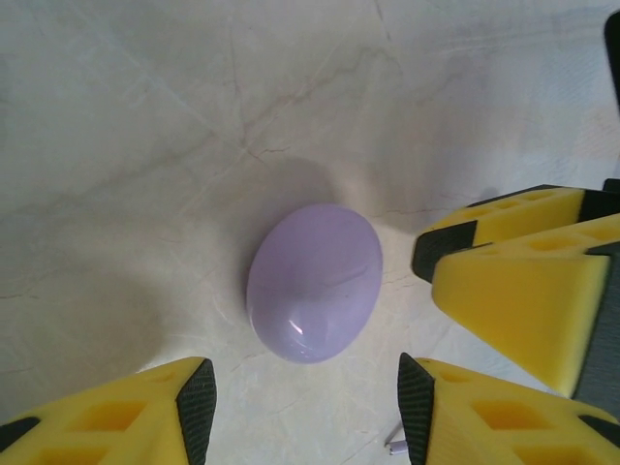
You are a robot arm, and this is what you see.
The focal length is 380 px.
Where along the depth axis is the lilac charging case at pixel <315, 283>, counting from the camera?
about 102 mm
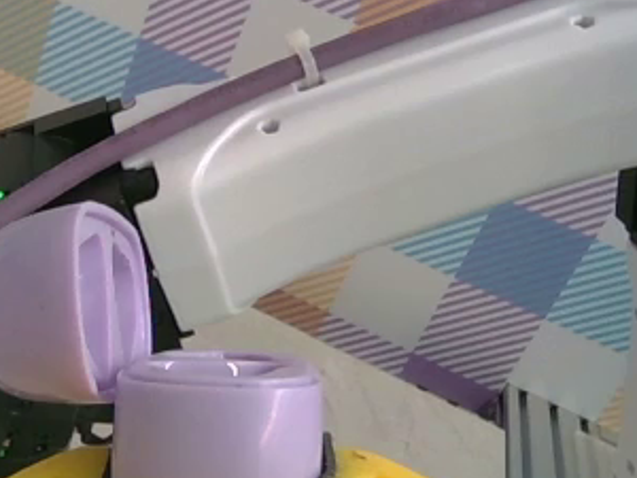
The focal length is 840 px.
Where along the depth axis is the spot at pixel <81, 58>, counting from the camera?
about 767 mm
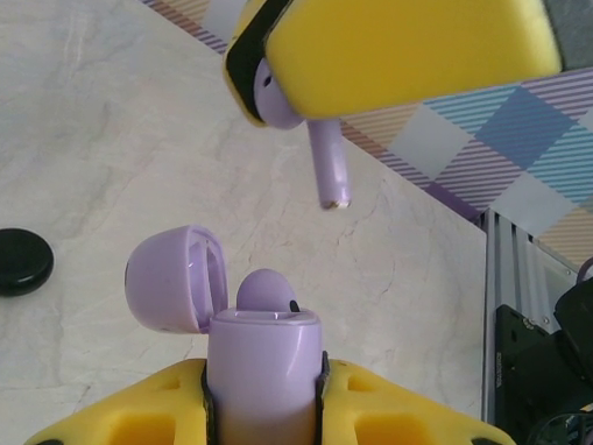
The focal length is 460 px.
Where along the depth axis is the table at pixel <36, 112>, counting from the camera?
about 399 mm
